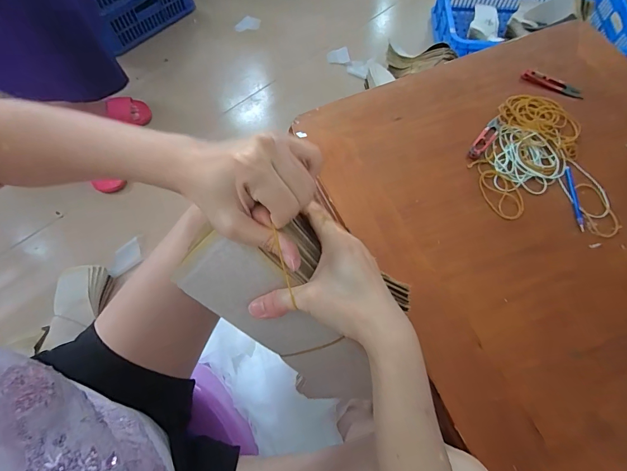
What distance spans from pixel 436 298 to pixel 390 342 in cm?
22.8

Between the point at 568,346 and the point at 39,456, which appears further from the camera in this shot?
the point at 568,346

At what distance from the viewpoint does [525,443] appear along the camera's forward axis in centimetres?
37.1

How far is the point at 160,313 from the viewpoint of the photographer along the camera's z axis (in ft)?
1.453

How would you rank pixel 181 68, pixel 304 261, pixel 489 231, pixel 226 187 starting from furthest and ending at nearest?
pixel 181 68 > pixel 489 231 > pixel 304 261 > pixel 226 187

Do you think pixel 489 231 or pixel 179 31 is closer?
pixel 489 231

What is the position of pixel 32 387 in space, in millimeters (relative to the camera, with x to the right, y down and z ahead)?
(-200, 109, 246)

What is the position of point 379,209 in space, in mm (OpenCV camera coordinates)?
(93, -37, 488)

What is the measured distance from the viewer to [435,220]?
48.5 centimetres

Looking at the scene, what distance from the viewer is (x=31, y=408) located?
0.799 ft

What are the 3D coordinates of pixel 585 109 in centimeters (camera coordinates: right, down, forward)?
(45.3, -21.0, 57.4)

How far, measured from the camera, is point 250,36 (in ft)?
4.229

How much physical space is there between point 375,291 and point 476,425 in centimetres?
24.6

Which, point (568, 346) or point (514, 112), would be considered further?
point (514, 112)

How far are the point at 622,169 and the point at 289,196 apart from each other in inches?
22.80

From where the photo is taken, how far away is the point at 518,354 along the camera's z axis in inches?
16.11

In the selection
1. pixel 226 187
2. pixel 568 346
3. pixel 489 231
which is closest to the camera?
pixel 226 187

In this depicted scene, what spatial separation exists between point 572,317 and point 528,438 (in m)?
0.156

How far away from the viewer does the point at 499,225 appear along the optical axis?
48.4cm

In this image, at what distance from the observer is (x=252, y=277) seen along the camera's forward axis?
0.262 meters

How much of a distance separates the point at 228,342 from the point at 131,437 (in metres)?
0.371

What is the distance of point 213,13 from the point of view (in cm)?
135.2

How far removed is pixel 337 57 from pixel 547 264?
3.412 ft
